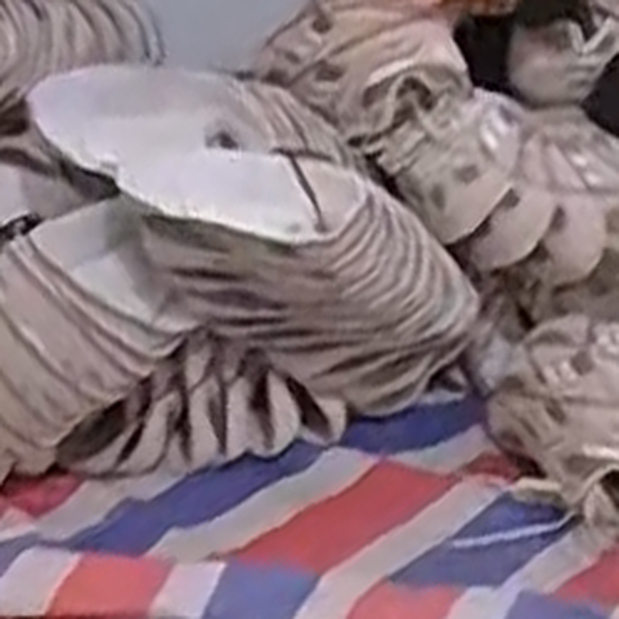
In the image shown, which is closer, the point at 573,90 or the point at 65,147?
the point at 65,147

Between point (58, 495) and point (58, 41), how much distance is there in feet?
1.92

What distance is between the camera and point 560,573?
1410 millimetres

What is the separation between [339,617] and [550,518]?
0.29 meters

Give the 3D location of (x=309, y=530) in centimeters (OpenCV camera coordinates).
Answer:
(0.1, 22.5, 149.9)

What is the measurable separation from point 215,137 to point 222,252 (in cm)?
18.4

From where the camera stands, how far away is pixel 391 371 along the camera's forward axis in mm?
1575

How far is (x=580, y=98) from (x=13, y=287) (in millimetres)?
781

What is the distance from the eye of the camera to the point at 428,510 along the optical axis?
1.52 m

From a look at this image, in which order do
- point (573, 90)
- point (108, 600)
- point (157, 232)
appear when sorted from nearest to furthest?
1. point (108, 600)
2. point (157, 232)
3. point (573, 90)

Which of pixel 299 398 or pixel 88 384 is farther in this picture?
pixel 299 398

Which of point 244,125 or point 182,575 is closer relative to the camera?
point 182,575

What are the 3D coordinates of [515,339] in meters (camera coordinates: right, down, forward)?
(0.236, 0.036, 1.745)

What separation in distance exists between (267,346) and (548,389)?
300 millimetres

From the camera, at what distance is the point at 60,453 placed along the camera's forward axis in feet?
4.77

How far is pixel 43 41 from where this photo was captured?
5.729 feet

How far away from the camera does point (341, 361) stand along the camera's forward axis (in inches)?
60.67

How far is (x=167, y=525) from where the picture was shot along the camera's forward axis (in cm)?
143.0

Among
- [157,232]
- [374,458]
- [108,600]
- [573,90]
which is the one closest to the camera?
[108,600]

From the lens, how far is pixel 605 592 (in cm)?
139.2

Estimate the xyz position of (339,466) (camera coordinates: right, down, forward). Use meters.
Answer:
(0.032, 0.167, 1.580)

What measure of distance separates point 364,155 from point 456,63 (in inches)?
5.68

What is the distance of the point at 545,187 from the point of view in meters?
1.66
